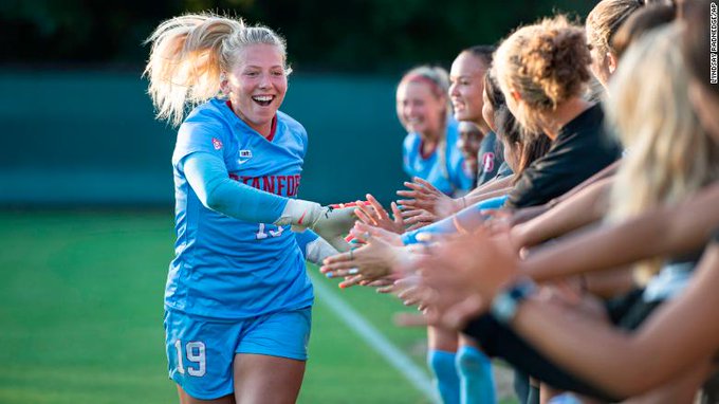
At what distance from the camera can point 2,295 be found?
22656 mm

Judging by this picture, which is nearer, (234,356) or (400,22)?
(234,356)

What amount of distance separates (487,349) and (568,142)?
7.64ft

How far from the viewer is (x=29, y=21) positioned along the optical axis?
48.0 metres

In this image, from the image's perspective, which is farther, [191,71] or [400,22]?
[400,22]

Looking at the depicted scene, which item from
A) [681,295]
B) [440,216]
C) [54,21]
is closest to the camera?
[681,295]

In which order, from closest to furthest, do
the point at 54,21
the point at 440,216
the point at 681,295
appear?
1. the point at 681,295
2. the point at 440,216
3. the point at 54,21

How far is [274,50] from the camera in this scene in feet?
34.2

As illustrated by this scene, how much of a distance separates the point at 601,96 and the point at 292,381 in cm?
179

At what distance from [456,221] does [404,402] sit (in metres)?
6.64

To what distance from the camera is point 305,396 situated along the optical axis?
14.8 metres

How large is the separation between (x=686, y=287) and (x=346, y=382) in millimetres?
10860

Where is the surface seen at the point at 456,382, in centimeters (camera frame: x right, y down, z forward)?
(54, 100, 1277)

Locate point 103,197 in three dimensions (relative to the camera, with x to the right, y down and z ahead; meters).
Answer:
(-4.43, -0.08, 39.69)

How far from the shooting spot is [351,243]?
931 cm

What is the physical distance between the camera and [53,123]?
3978 centimetres

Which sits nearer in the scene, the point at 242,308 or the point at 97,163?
the point at 242,308

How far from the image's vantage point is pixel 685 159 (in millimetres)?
5211

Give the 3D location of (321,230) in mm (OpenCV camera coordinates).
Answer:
(-155, 116, 9484)

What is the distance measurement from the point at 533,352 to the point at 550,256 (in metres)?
0.28

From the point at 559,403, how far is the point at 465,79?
17.5 feet

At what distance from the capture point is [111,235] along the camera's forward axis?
3269 cm

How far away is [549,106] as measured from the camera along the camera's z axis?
802 cm
